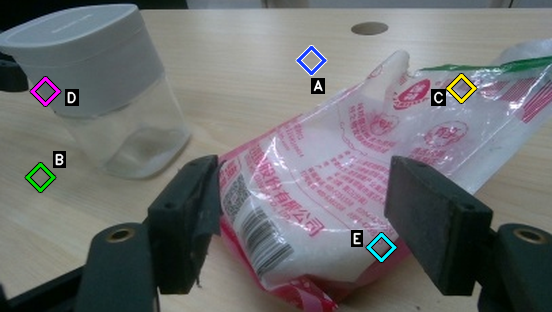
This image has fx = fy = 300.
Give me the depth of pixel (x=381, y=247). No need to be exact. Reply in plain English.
Somewhere near 124 mm.
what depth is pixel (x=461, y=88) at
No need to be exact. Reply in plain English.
Estimated at 168 mm.
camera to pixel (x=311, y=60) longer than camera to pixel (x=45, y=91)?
yep
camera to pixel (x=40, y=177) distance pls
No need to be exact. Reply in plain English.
Approximately 265 mm.
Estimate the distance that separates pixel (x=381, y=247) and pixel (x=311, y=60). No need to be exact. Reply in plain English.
I get 283 mm.
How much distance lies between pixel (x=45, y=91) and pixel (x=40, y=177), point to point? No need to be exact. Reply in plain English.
I'd say 115 mm.
